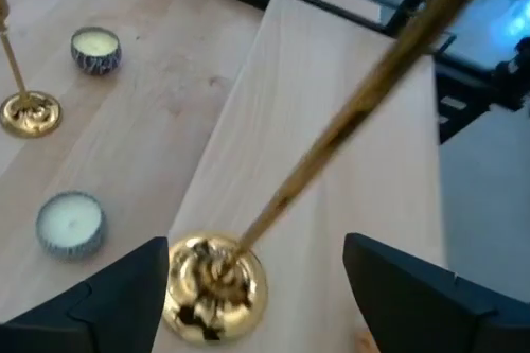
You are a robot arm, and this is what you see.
**Question:** If the white tealight located at column 69, row 219 were shoved to the left across the picture, would it head toward the edge or the middle?
**Answer:** the edge

**Question:** Turning the picture 90 degrees anticlockwise into portrait, which half would hold the wooden board located at column 371, row 197, the bottom or top?
**Answer:** top

